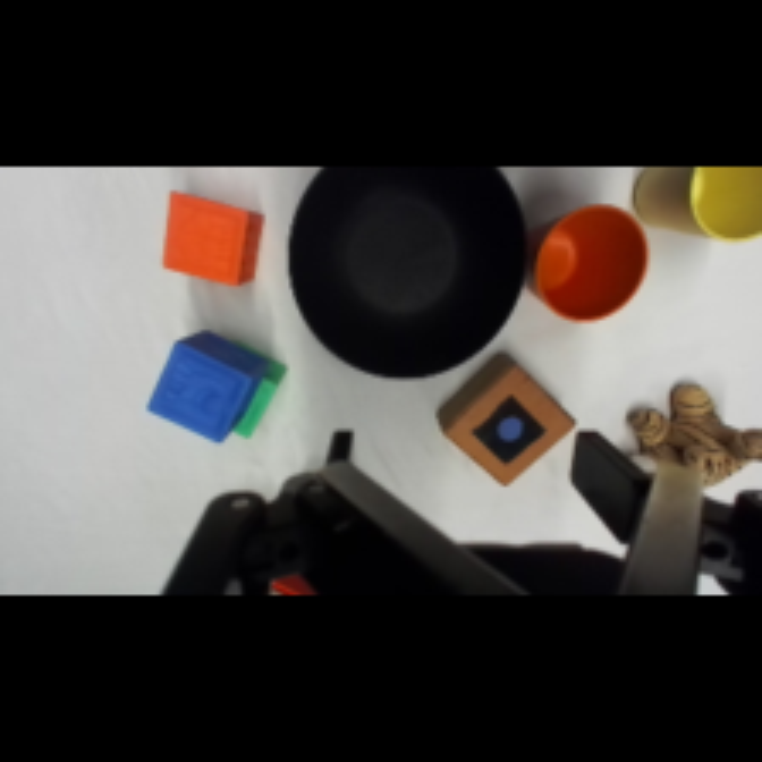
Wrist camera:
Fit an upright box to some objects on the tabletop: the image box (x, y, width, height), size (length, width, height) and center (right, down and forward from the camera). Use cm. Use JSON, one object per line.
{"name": "orange block", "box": [163, 194, 102, 92], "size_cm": [6.0, 5.6, 5.5], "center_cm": [-12.7, -11.0, 32.7]}
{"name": "black bowl", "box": [289, 167, 238, 211], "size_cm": [17.2, 16.0, 5.7], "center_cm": [2.0, -9.0, 33.7]}
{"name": "brown wooden block", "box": [439, 354, 136, 132], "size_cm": [9.4, 9.0, 4.0], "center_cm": [11.3, 3.4, 38.8]}

